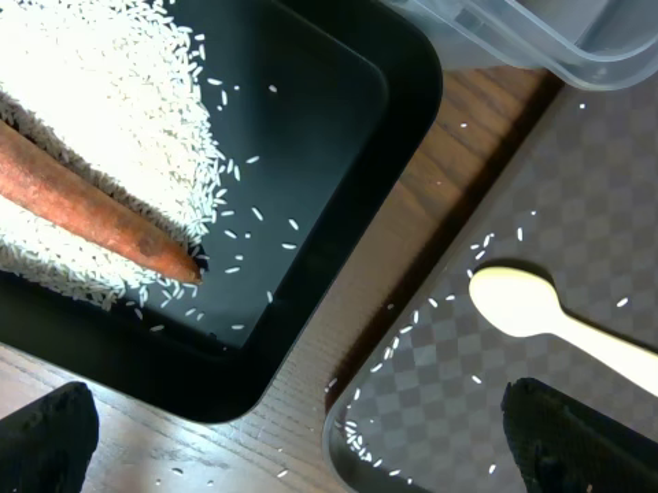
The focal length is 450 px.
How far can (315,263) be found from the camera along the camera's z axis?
0.687 feet

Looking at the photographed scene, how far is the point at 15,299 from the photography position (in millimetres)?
196

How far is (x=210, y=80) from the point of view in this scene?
19.1 centimetres

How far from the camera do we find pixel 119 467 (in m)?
0.246

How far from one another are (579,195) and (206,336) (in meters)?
0.203

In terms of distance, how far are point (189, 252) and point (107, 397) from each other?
97mm

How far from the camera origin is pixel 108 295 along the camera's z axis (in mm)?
212

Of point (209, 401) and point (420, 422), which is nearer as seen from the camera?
point (209, 401)

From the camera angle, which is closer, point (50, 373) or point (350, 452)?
point (50, 373)

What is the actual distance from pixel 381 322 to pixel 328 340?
3.0cm

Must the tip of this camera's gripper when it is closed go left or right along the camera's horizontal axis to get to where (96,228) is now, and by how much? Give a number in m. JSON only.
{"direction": "left", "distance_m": 0.091}

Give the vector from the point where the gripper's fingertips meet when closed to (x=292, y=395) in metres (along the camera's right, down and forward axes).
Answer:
(-0.013, 0.049, 0.153)

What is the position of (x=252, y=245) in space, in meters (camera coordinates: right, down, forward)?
(-0.038, 0.000, 0.216)

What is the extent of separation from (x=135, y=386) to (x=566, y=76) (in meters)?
0.244

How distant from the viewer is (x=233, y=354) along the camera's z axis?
231mm

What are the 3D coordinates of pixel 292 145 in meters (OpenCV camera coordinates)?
(-0.017, -0.046, 0.205)

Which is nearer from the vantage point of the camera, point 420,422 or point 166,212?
point 166,212

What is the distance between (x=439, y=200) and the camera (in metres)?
0.227

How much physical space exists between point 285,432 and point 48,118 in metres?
0.202

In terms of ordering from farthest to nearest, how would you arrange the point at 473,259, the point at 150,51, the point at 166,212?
the point at 473,259, the point at 166,212, the point at 150,51

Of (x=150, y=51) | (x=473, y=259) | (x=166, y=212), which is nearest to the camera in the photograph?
(x=150, y=51)

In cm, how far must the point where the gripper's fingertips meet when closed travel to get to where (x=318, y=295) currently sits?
10.4

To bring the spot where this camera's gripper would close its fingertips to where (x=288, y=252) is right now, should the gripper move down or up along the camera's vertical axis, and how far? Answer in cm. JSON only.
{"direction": "up", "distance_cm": 3.1}

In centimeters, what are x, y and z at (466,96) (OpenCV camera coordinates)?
(6.4, -7.0, 21.4)

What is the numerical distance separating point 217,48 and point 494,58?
0.124 m

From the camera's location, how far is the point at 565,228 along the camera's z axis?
238 millimetres

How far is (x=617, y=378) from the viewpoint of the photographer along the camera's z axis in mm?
271
